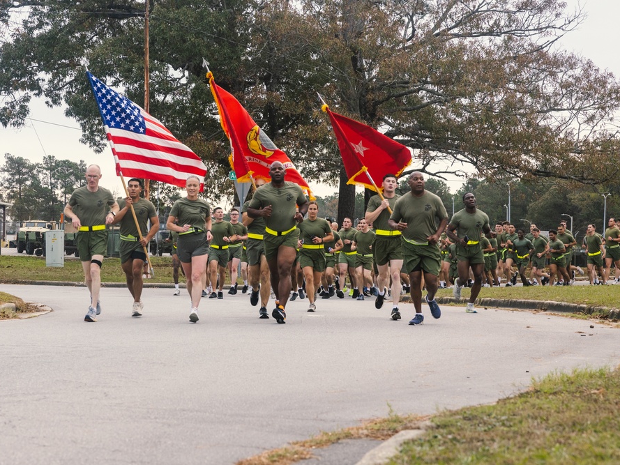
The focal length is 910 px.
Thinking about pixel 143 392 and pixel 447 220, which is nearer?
pixel 143 392

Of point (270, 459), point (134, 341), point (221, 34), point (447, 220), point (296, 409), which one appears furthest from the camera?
point (221, 34)

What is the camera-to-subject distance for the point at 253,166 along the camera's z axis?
17.5 metres

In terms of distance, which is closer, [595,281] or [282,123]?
[595,281]

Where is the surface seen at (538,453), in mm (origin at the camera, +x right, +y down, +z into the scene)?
(969, 939, 3839)

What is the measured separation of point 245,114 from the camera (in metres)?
17.8

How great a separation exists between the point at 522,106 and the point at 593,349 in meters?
21.7

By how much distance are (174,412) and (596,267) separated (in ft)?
82.9

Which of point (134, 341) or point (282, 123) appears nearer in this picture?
point (134, 341)

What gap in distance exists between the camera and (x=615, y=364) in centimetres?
788

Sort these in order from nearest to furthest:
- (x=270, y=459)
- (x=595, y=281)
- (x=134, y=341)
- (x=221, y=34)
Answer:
1. (x=270, y=459)
2. (x=134, y=341)
3. (x=595, y=281)
4. (x=221, y=34)

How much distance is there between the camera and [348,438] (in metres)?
4.81

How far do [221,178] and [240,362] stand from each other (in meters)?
28.2

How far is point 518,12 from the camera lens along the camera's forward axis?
31779 millimetres

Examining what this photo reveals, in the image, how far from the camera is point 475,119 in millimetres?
29956

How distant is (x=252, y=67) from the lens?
3406 centimetres

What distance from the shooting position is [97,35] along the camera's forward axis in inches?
1390

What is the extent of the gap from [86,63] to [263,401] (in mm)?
29376

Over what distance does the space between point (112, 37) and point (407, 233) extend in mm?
24440

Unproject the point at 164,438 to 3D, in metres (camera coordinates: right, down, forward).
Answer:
(-0.79, 1.11, 4.91)

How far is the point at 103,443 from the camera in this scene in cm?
476

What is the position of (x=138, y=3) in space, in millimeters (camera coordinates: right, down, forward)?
(-6628, -8865, 35076)

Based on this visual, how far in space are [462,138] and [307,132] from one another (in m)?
5.31
